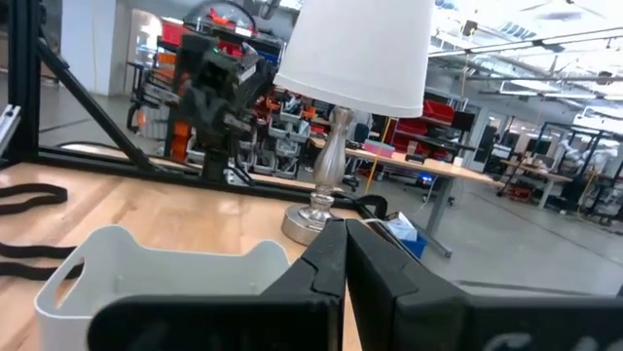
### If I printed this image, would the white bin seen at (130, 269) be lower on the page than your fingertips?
Yes

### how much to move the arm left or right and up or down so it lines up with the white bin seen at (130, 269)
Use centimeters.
Left by 19.6 centimetres, down by 14.5 centimetres

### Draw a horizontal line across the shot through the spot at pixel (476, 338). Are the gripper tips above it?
Yes

